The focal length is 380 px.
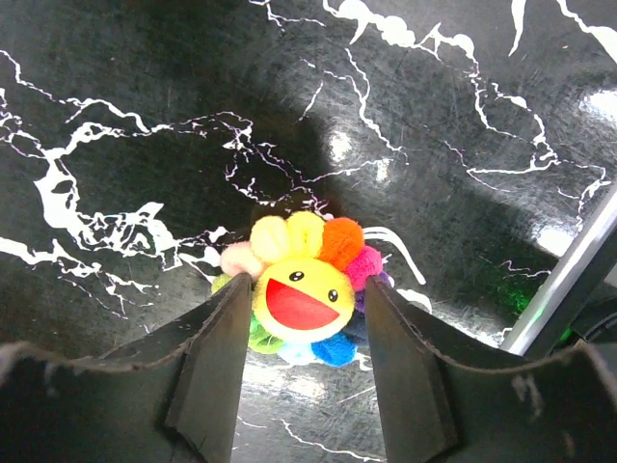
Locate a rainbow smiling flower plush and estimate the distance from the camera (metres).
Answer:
(304,299), 0.133 metres

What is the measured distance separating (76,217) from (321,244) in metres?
0.092

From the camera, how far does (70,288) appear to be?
0.149 metres

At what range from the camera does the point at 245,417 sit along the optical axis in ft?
0.607

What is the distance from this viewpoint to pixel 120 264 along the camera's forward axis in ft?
0.487

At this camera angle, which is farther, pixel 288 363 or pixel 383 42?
pixel 288 363

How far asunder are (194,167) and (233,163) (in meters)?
0.015

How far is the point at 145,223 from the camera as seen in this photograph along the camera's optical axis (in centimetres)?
14.4

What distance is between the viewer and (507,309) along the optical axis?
0.184 m

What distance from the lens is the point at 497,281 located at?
177mm

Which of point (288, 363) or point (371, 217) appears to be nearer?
point (371, 217)

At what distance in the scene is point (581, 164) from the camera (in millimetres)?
161

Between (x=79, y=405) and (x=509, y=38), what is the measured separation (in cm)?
16.6

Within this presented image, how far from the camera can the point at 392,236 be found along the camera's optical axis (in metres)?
0.161

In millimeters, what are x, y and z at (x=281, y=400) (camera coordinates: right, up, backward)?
(-15, -81, -184)

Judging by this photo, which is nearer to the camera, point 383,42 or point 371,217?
point 383,42

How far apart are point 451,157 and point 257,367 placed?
126 mm

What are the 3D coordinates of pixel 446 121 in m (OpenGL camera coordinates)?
(0.052, 0.044, -0.146)
